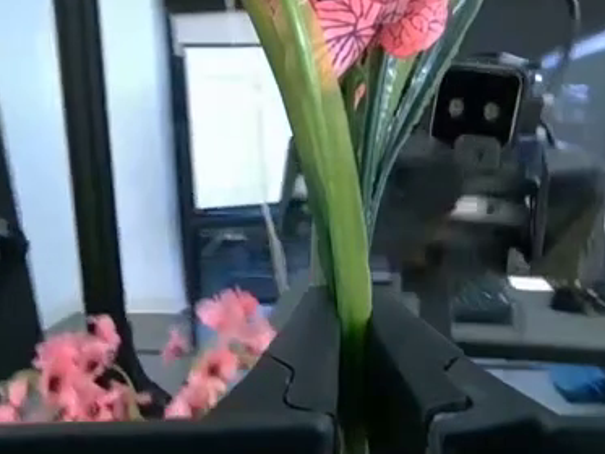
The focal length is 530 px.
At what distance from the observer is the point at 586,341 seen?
2.894 ft

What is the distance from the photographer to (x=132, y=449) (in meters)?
0.04

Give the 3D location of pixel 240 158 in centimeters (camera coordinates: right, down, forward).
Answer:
(-34.9, -39.4, 300.5)

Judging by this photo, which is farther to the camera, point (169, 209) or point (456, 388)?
point (169, 209)

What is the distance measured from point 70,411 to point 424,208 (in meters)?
0.25

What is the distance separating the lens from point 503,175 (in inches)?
9.80

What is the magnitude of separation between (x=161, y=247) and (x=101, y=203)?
9.944ft

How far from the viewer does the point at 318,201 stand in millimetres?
96

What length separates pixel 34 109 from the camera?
2826 millimetres

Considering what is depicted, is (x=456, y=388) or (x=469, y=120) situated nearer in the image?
(x=456, y=388)

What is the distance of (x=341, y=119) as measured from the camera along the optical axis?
9.5cm

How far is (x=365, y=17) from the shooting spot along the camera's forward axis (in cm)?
10.4

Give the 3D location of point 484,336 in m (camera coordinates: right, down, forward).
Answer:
(0.314, 0.189, 0.908)

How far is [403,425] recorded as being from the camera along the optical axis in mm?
70

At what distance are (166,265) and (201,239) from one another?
336 mm

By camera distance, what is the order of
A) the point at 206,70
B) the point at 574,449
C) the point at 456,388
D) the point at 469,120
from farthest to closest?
the point at 206,70
the point at 469,120
the point at 456,388
the point at 574,449

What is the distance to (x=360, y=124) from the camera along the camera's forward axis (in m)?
0.11

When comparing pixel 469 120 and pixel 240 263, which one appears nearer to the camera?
pixel 469 120

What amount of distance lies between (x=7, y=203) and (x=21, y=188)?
186mm

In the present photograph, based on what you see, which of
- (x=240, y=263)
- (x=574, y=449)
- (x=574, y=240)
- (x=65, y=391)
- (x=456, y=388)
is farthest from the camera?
(x=240, y=263)

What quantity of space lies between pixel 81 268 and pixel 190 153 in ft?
8.13

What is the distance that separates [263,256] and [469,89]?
3.11m

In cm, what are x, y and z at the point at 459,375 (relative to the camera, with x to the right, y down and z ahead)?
(2.1, 1.9, 6.9)
